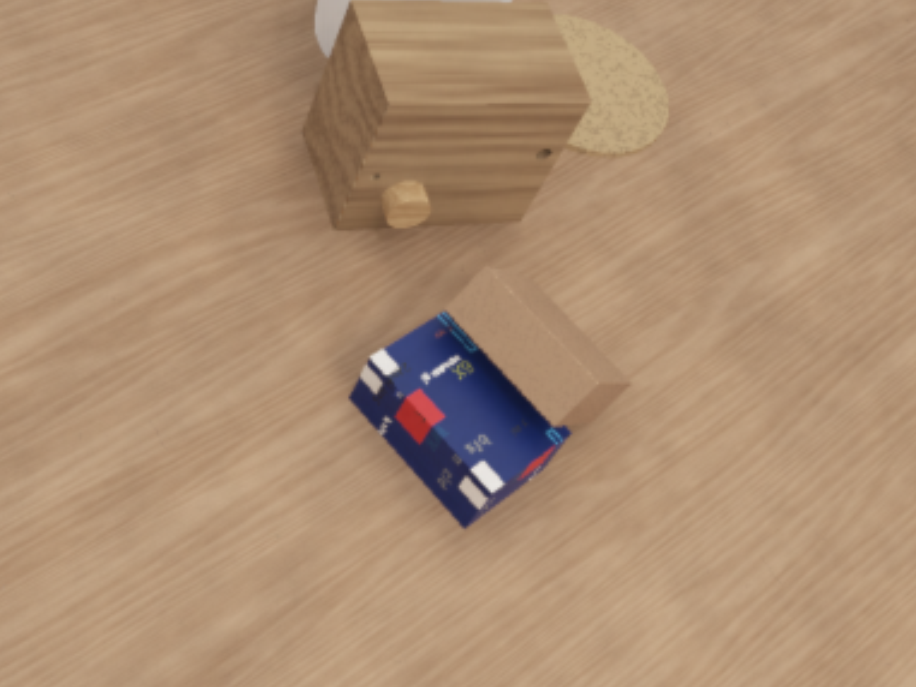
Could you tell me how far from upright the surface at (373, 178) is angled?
~0°

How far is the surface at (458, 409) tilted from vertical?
~90°

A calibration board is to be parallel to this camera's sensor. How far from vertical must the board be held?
~50°

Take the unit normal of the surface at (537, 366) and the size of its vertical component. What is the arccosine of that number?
~49°

